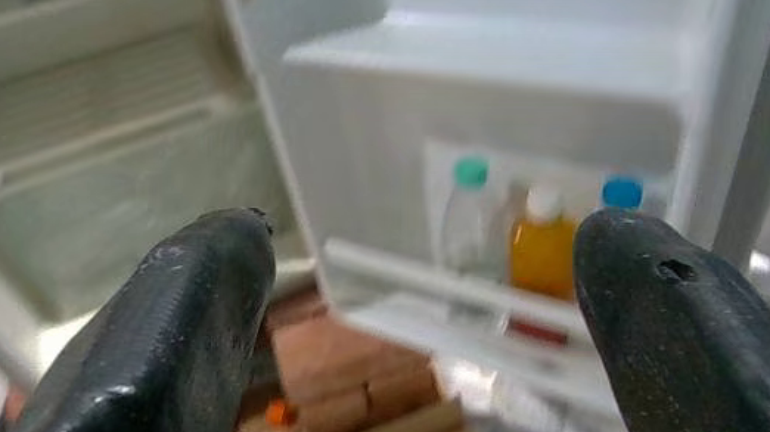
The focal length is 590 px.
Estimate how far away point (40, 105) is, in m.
0.81
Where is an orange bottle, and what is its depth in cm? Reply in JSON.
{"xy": [545, 244], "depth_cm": 53.0}
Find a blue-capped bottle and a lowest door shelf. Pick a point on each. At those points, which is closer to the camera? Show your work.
Blue-capped bottle: pixel (620, 192), depth ≈ 46.8 cm
Lowest door shelf: pixel (458, 295), depth ≈ 57.9 cm
Depths: 46.8 < 57.9
Answer: blue-capped bottle
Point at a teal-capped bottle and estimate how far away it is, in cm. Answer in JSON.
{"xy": [466, 214], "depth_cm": 58.8}
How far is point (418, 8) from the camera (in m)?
0.49
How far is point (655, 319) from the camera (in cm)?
7.5
